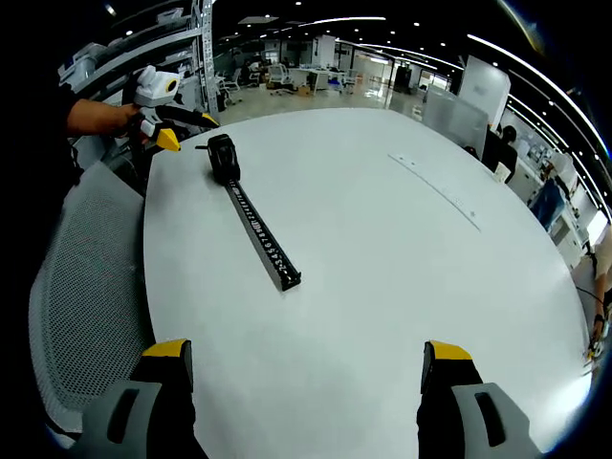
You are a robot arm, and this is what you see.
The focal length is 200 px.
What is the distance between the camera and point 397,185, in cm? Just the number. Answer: 35.8
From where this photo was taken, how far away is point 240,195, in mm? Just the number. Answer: 308
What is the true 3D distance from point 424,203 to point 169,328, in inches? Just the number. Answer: 17.6
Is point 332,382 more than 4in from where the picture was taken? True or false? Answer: True
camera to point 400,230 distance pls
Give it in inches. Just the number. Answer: 11.3
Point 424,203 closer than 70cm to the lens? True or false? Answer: True
